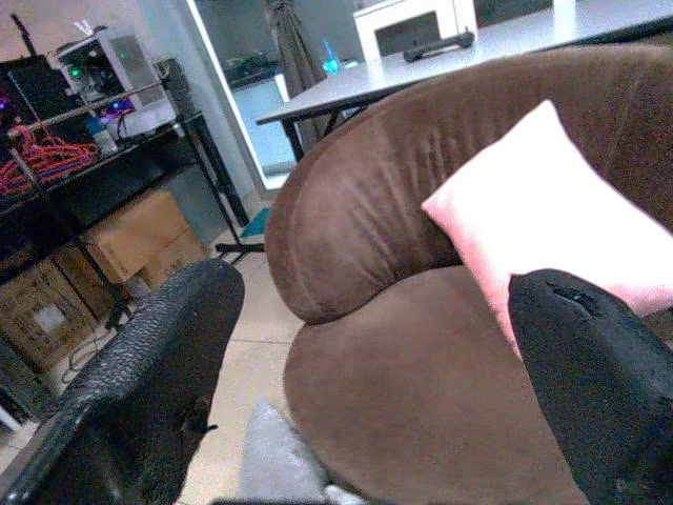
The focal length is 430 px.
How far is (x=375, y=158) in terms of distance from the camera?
0.87 m

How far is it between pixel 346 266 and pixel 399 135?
28.9 centimetres

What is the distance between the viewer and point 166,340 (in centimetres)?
6.6

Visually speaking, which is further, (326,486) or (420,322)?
(420,322)

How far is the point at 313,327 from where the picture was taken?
2.853 feet

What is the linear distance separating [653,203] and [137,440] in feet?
2.48

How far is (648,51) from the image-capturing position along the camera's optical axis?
26.83 inches

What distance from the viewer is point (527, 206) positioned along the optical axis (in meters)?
0.65

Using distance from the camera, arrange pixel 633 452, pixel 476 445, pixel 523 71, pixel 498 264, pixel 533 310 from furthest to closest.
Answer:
1. pixel 523 71
2. pixel 498 264
3. pixel 476 445
4. pixel 533 310
5. pixel 633 452

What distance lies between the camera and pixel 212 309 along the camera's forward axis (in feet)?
0.28

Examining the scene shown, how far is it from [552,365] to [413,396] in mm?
561

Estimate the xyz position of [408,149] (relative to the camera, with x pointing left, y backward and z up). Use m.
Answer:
(-0.133, -0.863, 0.207)

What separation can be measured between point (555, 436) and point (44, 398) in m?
1.88

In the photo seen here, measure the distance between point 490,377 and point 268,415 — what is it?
386 millimetres

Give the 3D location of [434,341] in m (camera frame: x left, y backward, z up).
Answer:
(-0.148, -0.688, -0.143)

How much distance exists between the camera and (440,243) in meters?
0.89

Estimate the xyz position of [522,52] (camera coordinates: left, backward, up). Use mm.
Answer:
(-375, -887, 419)

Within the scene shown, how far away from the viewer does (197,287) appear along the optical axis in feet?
0.26

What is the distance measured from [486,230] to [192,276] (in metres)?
0.65

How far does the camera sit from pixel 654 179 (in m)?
0.63

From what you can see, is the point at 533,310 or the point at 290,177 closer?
the point at 533,310

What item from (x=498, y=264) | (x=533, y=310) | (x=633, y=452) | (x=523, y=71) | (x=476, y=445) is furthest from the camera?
(x=523, y=71)

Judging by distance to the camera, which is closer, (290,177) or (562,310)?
(562,310)
